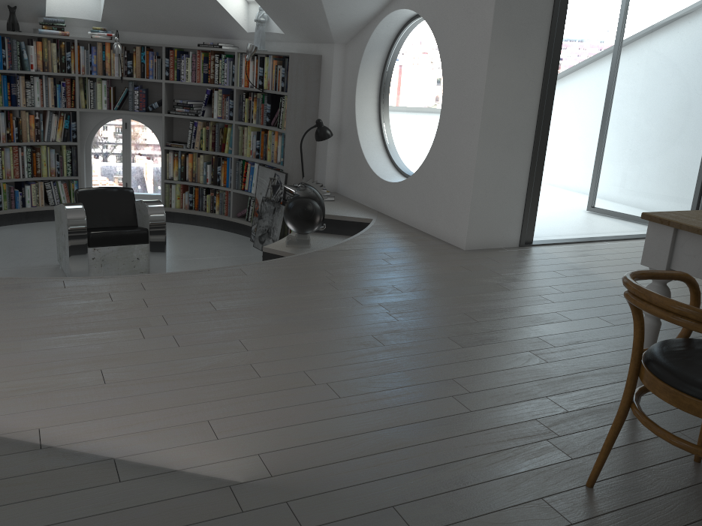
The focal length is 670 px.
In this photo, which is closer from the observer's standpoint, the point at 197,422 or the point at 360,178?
the point at 197,422

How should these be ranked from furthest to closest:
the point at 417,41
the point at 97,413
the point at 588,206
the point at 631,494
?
the point at 417,41 → the point at 588,206 → the point at 97,413 → the point at 631,494

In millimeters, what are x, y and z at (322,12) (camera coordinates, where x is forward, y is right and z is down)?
(5777, -251, -2203)

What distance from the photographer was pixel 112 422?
2.32 m

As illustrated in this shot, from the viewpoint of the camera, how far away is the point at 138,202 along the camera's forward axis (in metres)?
6.09

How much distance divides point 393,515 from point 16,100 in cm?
682

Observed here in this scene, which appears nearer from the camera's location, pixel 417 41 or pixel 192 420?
pixel 192 420

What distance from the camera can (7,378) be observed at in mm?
2563

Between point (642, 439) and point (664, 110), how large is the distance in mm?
25711

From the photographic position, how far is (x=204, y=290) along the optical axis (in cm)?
370

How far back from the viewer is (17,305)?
10.8ft

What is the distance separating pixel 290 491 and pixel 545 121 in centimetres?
384

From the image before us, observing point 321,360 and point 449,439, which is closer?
point 449,439

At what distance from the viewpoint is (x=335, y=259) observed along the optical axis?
177 inches

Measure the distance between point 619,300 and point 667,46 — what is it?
24.3 metres

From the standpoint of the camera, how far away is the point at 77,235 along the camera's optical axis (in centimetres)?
553

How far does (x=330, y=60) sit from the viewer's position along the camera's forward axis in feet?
21.4

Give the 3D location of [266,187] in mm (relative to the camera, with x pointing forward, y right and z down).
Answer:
(7116, -911, -807)

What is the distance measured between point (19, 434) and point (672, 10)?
38.6 meters

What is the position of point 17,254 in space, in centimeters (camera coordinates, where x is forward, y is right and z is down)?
(632, -317, -8)

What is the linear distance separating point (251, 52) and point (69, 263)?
9.17 ft

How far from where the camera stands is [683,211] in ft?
8.59

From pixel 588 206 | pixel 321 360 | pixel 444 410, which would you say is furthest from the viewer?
pixel 588 206
